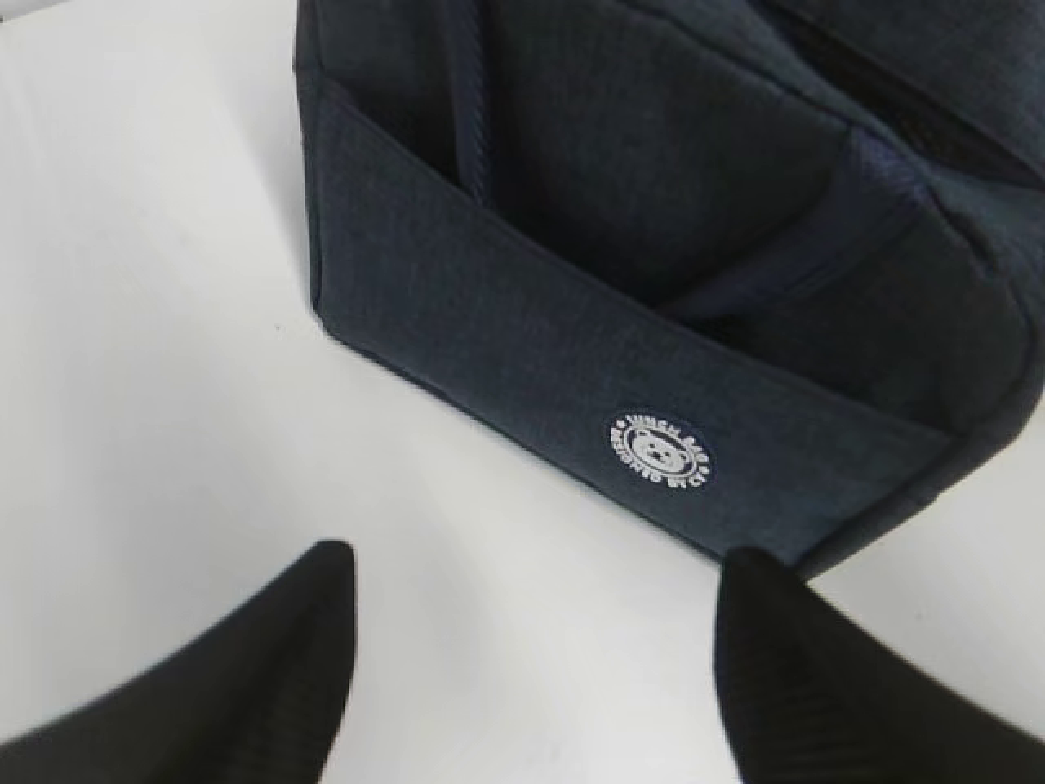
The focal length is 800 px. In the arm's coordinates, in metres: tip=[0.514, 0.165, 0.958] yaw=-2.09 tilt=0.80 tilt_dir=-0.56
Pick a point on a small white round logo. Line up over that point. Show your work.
Small white round logo: pixel (655, 448)
Going straight down, the gripper lands at: (509, 679)
Error right in the image ~ 0.045 m
Error up in the image ~ 0.067 m
Image right, in the arm's axes = (cos(yaw), sin(yaw)) = (cos(-2.09), sin(-2.09)) = (-0.496, -0.868)
Image up, in the arm's axes = (-sin(yaw), cos(yaw)) = (0.868, -0.496)
Move = error right * image right + error up * image up = 0.045 * (-0.496, -0.868) + 0.067 * (0.868, -0.496) = (0.036, -0.072) m
New position = tip + move = (0.514, 0.165) + (0.036, -0.072) = (0.550, 0.093) m
Distance to move = sqrt(0.036**2 + (-0.072)**2) = 0.080 m
Already lined up (within 0.02 m)? 0.080 >= 0.02, so no
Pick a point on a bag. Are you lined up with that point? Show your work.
Bag: pixel (712, 249)
Going straight down, the gripper lands at: (509, 679)
Error right in the image ~ 0.047 m
Error up in the image ~ 0.095 m
Image right, in the arm's axes = (cos(yaw), sin(yaw)) = (cos(-2.09), sin(-2.09)) = (-0.496, -0.868)
Image up, in the arm's axes = (-sin(yaw), cos(yaw)) = (0.868, -0.496)
Move = error right * image right + error up * image up = 0.047 * (-0.496, -0.868) + 0.095 * (0.868, -0.496) = (0.059, -0.088) m
New position = tip + move = (0.514, 0.165) + (0.059, -0.088) = (0.573, 0.077) m
Distance to move = sqrt(0.059**2 + (-0.088)**2) = 0.106 m
Lined up (within 0.02 m)? 0.106 >= 0.02, so no
